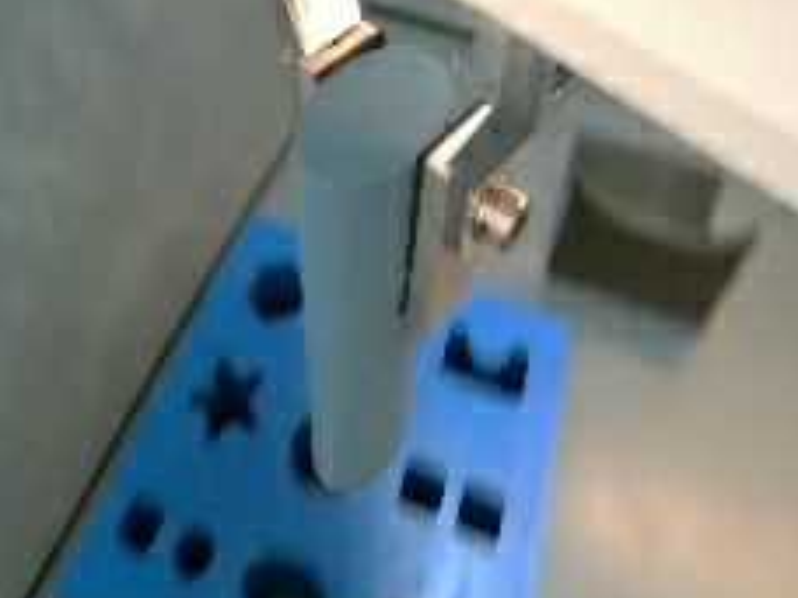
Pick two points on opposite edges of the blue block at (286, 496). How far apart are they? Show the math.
Physical size ≈ 22.6 cm
Endpoints: (131, 444), (532, 579)
Size in the image = sqrt((532 - 131)^2 + (579 - 444)^2) = 423 px
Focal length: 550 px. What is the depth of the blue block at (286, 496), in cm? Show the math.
Distance = focal length * physical size / size in the image = 550 * 22.6 / 423 = 29.4 cm
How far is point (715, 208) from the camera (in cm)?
43.6
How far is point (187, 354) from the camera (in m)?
0.342
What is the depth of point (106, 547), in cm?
28.6
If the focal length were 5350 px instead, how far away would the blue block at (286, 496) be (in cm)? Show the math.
Distance = focal length * physical size / size in the image = 5350 * 22.6 / 423 = 285.8 cm
